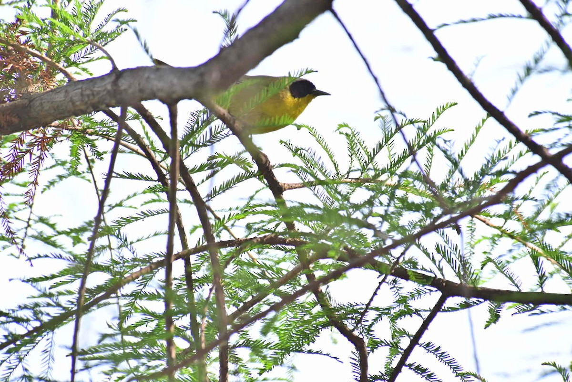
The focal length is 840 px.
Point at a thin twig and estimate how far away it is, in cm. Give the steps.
Location: (394, 118)
Edge pixels: (332, 8), (446, 210)
Apparent size = √((446 - 332)² + (210 - 8)²) = 232 px
True size ≈ 16.5 cm
Depth = focal length × true size / apparent size = 840 × 16.5 / 232 = 59.7 cm
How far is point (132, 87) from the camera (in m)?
0.655
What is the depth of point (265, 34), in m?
0.592
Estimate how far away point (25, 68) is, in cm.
87.9
